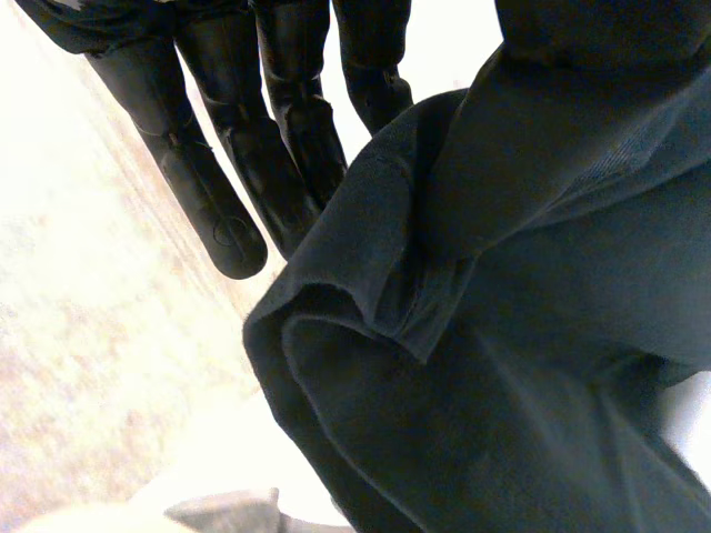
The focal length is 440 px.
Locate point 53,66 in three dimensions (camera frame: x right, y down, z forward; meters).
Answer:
(-0.417, -0.281, 0.595)

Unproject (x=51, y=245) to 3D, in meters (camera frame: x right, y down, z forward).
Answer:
(-0.418, -0.033, 0.593)

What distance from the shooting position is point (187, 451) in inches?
26.87

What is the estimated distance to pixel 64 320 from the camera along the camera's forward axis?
0.600m

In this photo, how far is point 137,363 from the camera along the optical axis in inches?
25.49

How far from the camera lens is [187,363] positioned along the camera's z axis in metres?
0.684

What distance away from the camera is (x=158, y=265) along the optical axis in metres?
0.663

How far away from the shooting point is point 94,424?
618 millimetres

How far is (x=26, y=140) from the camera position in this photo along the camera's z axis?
0.579 metres

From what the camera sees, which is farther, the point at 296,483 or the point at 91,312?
the point at 91,312

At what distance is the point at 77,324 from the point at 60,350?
0.039 meters

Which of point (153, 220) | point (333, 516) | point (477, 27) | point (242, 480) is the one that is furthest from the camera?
point (477, 27)

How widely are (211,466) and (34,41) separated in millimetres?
630

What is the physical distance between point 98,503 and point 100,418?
12.2cm

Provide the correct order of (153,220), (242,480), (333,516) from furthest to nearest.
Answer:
(153,220), (242,480), (333,516)

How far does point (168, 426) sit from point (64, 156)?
423 millimetres

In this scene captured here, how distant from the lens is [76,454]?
1.988ft

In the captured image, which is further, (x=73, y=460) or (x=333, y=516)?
(x=73, y=460)

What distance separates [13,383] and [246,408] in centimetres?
31.9

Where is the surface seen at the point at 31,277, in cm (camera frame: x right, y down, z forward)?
(-43.7, 0.9, 58.1)

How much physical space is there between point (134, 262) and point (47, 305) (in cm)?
12.4

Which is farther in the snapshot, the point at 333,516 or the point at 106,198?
the point at 106,198

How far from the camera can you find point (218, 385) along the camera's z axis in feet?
2.326
